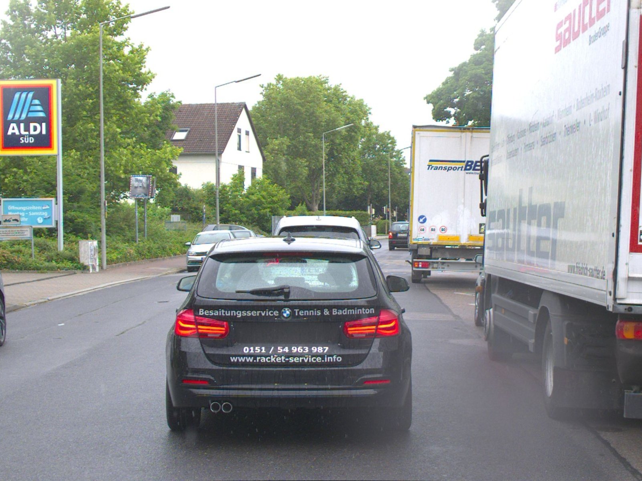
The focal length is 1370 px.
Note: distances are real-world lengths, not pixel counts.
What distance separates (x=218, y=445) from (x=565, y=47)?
4.28m

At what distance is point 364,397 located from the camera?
9.06 meters

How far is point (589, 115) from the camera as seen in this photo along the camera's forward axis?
978 centimetres

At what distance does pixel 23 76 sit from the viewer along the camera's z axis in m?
55.2

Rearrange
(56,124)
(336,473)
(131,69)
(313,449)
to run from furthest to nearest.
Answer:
(131,69)
(56,124)
(313,449)
(336,473)

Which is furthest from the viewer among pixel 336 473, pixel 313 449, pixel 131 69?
pixel 131 69

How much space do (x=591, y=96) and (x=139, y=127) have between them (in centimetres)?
5507

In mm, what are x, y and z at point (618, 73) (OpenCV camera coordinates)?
(1873, -1047, 8657)

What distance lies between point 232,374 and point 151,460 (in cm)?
77

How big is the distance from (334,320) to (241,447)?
106cm

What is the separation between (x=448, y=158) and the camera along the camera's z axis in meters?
32.3

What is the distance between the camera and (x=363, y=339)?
9.14m

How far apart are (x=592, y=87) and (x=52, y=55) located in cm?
4694

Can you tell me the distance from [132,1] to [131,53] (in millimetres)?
2125

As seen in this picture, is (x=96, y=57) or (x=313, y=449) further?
(x=96, y=57)

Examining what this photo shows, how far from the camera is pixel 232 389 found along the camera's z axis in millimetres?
9101

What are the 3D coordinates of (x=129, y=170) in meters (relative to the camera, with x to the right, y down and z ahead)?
(-7.63, -2.76, 54.70)

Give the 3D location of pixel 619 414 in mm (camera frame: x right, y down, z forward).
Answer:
(2241, 1296, 10346)

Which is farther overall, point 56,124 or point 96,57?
point 96,57

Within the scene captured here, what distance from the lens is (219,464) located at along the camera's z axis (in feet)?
29.5

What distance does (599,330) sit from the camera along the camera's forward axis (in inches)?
408

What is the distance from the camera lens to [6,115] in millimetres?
54887

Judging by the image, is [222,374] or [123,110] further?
[123,110]
